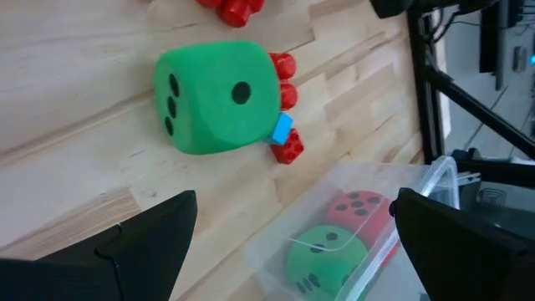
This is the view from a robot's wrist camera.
Would the blue block seen at [277, 138] lead if the blue block seen at [277, 138] and the green die seen at [216, 79] got reeled in toward the camera together?
No.
If you cropped rows off the bottom of the photo one at a time, which of the green die seen at [216, 79] or the blue block seen at [277, 138] would disappear first?
The blue block.
